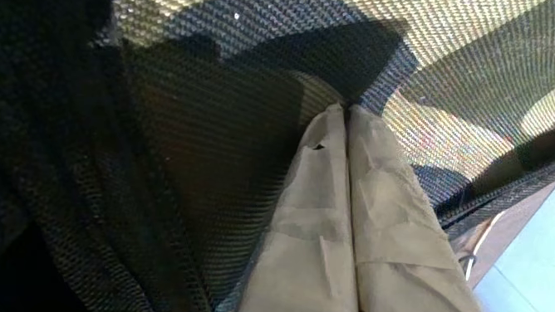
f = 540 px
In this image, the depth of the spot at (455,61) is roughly 15.3 cm.
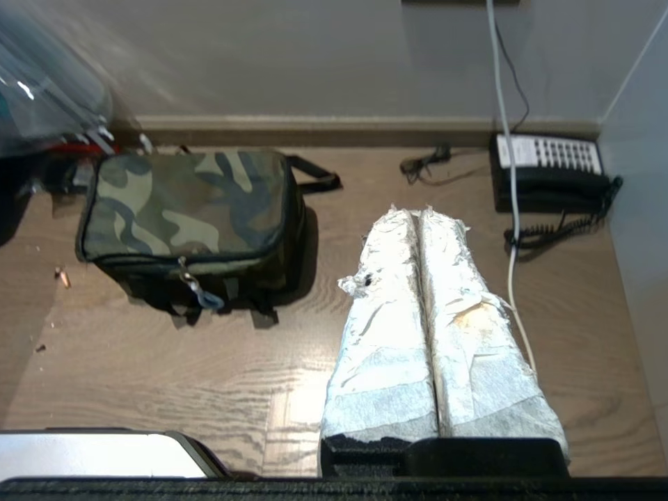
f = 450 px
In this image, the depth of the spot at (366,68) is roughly 78.1 cm.
